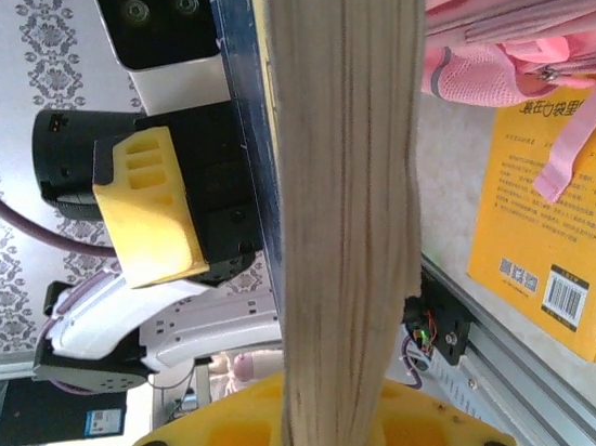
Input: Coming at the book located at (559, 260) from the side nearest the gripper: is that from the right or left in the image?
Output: Left
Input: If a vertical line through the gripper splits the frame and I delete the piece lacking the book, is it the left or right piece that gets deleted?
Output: Left
